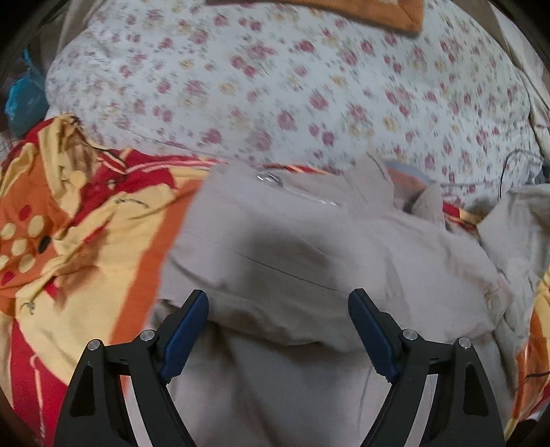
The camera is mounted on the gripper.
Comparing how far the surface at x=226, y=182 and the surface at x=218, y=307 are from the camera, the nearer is the surface at x=218, y=307.
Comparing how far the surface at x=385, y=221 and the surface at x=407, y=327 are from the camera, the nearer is the surface at x=407, y=327.
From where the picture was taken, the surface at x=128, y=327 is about 0.133 m away.
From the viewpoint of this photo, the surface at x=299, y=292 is 0.153 m away.
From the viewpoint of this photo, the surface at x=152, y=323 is 0.122 m away.
